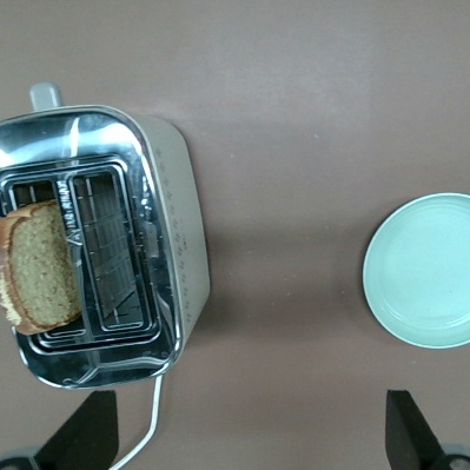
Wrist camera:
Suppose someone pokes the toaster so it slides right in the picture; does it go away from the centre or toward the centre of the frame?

Toward the centre.

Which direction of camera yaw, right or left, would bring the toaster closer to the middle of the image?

Left.

